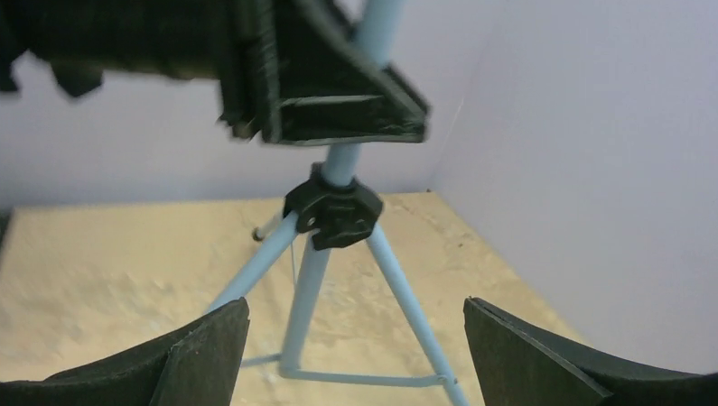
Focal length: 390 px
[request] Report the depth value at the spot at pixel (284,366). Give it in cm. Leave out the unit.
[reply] 35.8
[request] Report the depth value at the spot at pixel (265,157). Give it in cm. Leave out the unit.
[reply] 65.5
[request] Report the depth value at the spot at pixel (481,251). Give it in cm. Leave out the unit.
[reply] 72.2
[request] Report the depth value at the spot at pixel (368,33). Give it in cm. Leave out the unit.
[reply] 19.0
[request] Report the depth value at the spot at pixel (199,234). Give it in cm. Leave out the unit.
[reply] 56.7
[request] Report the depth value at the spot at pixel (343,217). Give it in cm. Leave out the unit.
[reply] 24.1
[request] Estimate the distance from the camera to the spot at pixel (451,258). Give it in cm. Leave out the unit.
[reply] 67.8
